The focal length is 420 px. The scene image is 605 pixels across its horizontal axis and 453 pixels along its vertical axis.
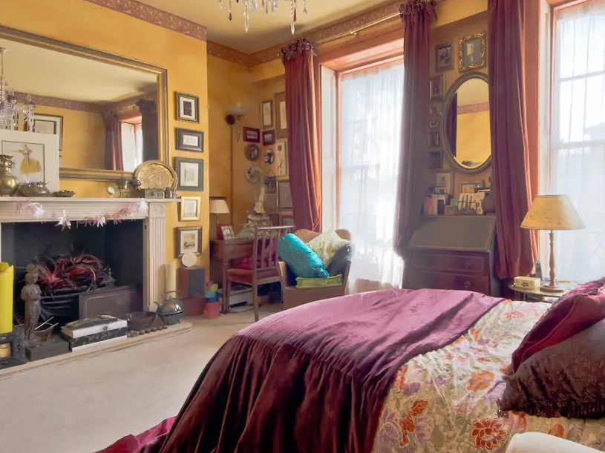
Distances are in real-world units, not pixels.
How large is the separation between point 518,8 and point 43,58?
12.8 feet

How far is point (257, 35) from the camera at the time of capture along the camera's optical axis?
4.91 metres

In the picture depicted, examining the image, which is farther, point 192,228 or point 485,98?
point 192,228

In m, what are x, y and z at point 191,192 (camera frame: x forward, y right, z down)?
(4.83, -1.11, -0.38)

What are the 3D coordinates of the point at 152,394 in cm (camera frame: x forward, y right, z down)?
(287, -86, 101)

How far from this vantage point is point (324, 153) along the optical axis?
479 centimetres

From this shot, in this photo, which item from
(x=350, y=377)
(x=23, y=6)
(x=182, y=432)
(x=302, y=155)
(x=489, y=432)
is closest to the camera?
(x=489, y=432)

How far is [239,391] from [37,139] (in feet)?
10.5

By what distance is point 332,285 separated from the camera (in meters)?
3.67

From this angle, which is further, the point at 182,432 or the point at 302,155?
the point at 302,155

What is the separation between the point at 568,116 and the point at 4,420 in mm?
3985

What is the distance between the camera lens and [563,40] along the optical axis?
2812 mm

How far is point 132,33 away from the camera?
4.35 meters

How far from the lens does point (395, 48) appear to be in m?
4.12

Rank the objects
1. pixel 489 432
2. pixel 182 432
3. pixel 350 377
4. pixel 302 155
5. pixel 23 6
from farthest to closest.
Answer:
pixel 302 155, pixel 23 6, pixel 182 432, pixel 350 377, pixel 489 432

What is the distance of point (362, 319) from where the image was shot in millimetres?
1813

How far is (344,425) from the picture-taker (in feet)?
4.50

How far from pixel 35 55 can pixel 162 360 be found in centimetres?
271

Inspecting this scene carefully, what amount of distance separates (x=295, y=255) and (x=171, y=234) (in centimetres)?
164

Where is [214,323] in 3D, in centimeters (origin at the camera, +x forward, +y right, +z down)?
(448, -80, 95)

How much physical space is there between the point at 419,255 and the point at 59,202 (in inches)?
118

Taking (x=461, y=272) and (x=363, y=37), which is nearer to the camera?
(x=461, y=272)

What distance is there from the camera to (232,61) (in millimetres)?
5465
